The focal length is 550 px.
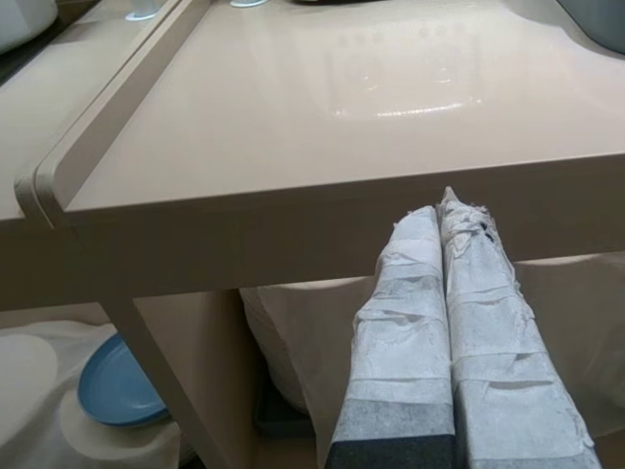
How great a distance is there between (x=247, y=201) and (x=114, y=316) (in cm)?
20.2

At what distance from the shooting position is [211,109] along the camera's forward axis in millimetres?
546

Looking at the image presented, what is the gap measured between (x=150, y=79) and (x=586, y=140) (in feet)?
1.483

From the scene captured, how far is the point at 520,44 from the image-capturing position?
1.783 ft

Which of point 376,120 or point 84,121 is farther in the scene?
point 84,121

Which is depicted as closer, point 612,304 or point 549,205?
point 549,205

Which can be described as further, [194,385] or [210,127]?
[194,385]

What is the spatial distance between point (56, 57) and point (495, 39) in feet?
1.755

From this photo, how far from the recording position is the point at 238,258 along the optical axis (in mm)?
459

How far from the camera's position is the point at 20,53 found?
763 millimetres

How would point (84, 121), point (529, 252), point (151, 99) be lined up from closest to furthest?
point (529, 252) < point (84, 121) < point (151, 99)

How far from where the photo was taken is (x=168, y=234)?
44.7 cm

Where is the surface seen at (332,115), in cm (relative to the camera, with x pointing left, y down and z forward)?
(-1.8, -10.4, 48.7)

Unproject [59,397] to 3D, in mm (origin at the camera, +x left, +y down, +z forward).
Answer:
(367, 240, 862)

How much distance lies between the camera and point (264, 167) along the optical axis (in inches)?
17.19

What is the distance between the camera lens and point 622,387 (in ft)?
2.175

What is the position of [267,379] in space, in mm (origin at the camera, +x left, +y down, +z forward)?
(64, 213, 819)

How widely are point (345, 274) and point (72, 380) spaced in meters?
0.598

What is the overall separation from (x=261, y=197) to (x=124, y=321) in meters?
0.217

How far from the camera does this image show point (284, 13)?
744mm

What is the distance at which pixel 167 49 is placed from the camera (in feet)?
2.203

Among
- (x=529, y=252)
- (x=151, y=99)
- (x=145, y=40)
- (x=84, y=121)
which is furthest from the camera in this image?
(x=145, y=40)

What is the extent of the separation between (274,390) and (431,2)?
573 millimetres
